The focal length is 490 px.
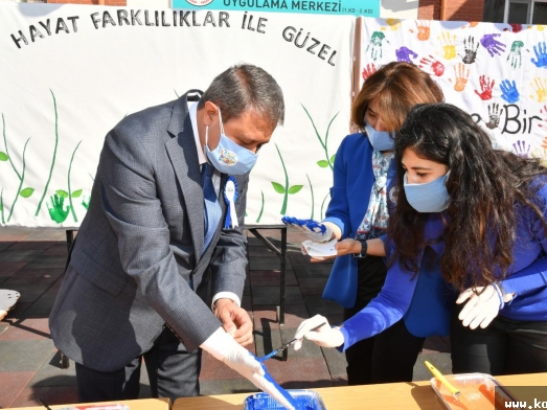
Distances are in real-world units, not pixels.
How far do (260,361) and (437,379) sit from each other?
0.45 metres

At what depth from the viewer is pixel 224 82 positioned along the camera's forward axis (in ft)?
4.26

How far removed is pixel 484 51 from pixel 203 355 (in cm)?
269

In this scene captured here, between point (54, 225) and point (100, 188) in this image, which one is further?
point (54, 225)

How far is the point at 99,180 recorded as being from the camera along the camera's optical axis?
137cm

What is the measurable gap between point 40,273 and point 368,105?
3.38 meters

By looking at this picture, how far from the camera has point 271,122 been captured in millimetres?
1335

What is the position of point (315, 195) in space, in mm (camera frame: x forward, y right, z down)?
(3324, 285, -67)

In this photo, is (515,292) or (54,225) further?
(54,225)

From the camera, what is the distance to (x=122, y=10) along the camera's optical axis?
9.70 ft

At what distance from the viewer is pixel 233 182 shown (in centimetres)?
158

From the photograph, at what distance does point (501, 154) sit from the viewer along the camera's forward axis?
137cm

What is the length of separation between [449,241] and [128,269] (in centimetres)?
89

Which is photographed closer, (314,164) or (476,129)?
(476,129)

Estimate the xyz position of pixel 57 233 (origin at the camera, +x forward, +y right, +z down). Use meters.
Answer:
(5.46, -2.31, 0.31)

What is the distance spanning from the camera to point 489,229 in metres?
1.33

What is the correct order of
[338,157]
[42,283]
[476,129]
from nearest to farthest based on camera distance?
1. [476,129]
2. [338,157]
3. [42,283]

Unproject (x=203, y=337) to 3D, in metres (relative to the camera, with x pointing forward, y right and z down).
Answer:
(1.26, -0.18, 0.33)

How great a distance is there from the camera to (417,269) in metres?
1.52

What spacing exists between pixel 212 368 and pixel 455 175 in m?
1.90

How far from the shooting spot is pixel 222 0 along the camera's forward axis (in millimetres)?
7864

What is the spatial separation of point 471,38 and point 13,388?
3423mm

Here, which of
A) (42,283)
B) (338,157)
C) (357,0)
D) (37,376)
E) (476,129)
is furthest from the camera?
(357,0)
